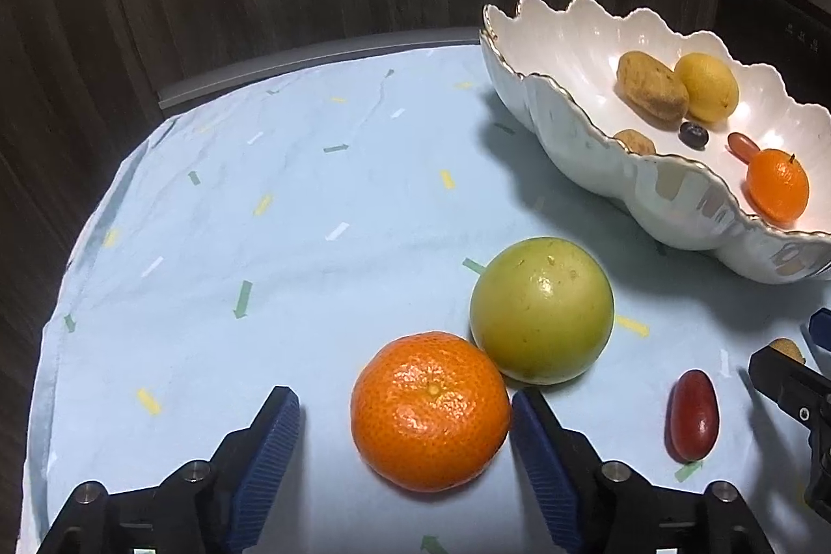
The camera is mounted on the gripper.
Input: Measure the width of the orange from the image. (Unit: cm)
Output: 4.3 cm or so.
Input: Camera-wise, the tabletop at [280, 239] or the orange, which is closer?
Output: Should be the orange.
